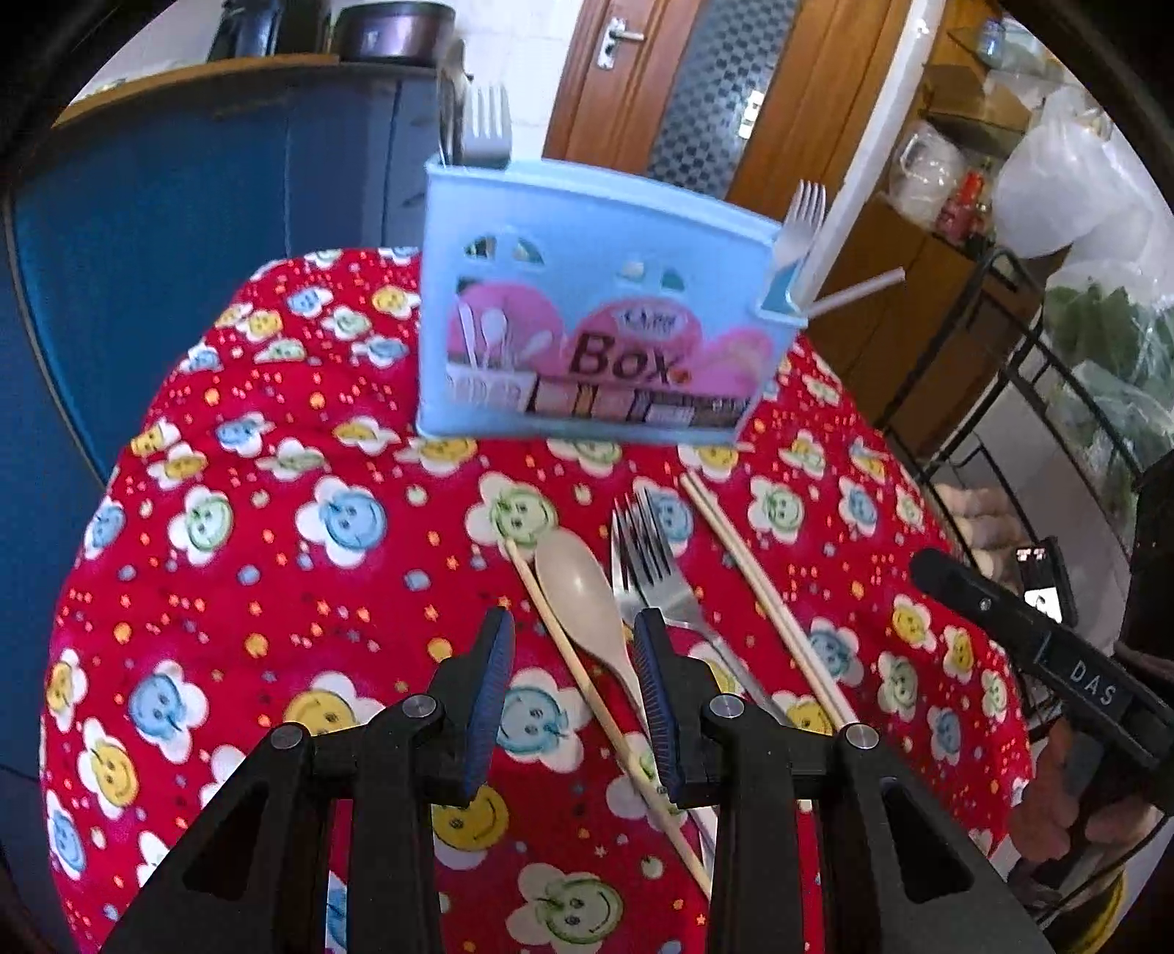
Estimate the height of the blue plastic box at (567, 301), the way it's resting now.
133mm

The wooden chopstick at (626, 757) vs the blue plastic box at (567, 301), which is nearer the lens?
the wooden chopstick

